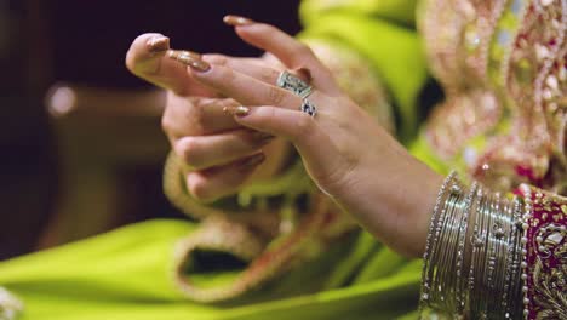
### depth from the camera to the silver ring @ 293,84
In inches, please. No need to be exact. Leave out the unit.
22

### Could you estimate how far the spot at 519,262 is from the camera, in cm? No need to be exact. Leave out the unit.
56

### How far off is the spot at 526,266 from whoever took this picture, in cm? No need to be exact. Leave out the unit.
56

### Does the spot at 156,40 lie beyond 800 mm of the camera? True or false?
false

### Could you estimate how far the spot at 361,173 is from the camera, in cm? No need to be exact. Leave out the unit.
56

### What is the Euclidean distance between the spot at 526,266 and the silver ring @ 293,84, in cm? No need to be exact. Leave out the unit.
15

